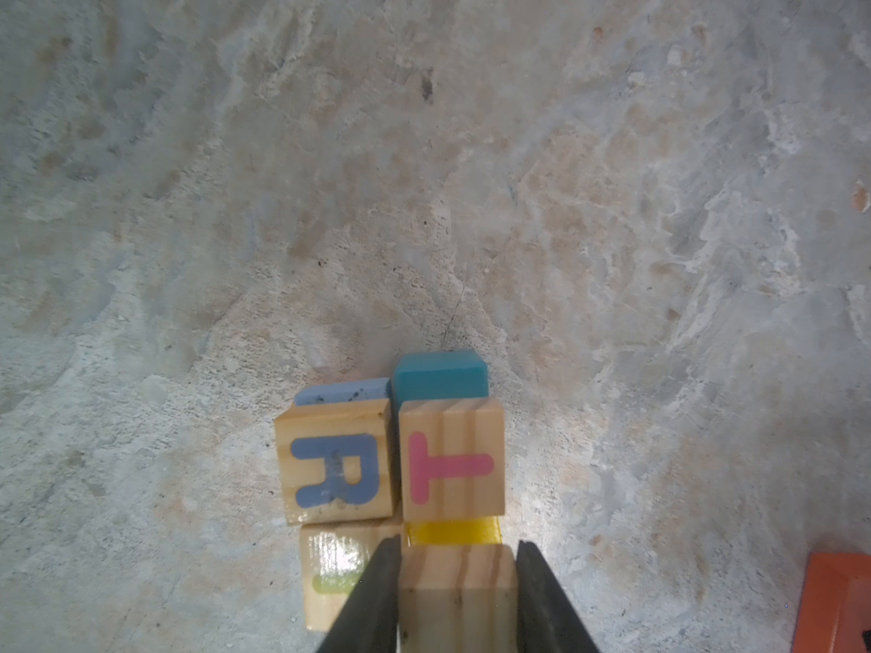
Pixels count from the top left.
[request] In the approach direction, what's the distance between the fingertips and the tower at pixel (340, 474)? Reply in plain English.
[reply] Depth-wise, along the approach, the tower at pixel (340, 474) lies in front of the fingers by 1.5 centimetres.
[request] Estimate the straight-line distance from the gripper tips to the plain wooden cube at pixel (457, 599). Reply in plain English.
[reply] The distance separating the plain wooden cube at pixel (457, 599) from the fingertips is 1.6 centimetres.
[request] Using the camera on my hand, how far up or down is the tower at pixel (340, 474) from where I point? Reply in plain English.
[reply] In end-effector coordinates, the vertical delta from the gripper's pointing axis to the tower at pixel (340, 474) is 1.3 centimetres up.
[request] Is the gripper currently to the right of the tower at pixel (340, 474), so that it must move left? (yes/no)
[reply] yes
